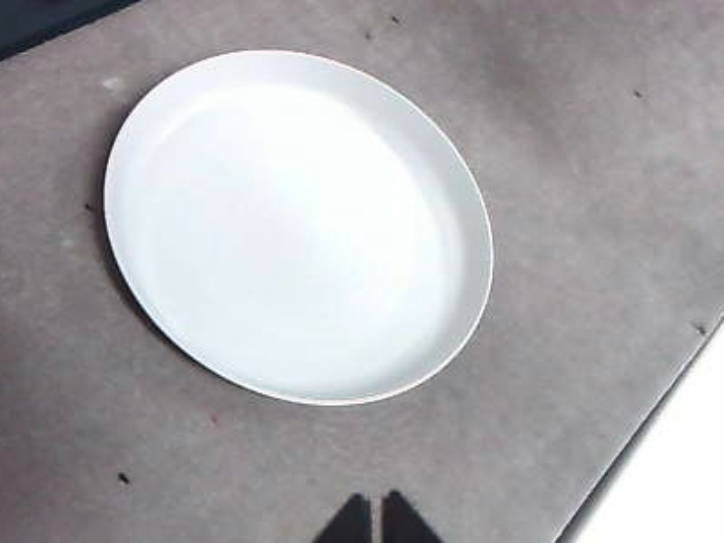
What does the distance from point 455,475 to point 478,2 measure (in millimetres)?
299

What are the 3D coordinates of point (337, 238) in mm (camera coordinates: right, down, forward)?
(-12, -16, 403)

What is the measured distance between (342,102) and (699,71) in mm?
276

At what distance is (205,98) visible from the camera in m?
0.407

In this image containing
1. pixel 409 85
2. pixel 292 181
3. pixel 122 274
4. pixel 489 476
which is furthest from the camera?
pixel 409 85

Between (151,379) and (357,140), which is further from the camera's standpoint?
(357,140)

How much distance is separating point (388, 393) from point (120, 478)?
0.387ft

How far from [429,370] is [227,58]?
18.1cm

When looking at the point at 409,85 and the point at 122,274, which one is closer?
the point at 122,274

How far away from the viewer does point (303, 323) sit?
0.376 m

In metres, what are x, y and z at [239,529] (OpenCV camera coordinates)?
(-0.050, 0.105, 0.329)

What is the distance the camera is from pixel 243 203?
0.393 m

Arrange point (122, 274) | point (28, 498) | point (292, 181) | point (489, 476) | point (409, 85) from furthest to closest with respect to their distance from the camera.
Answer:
point (409, 85), point (292, 181), point (489, 476), point (122, 274), point (28, 498)

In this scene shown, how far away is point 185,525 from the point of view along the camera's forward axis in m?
0.323

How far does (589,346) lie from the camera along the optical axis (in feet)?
1.413

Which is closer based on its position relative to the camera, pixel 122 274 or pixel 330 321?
pixel 122 274

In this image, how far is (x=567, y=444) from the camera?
39.9 centimetres

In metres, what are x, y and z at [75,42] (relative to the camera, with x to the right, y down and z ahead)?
(-0.137, -0.109, 0.406)

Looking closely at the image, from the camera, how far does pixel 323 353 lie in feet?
1.222

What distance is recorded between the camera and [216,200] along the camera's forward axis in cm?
38.9

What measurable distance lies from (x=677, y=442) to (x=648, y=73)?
0.252m

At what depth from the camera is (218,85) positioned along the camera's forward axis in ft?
1.347

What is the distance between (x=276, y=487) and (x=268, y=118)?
7.29 inches
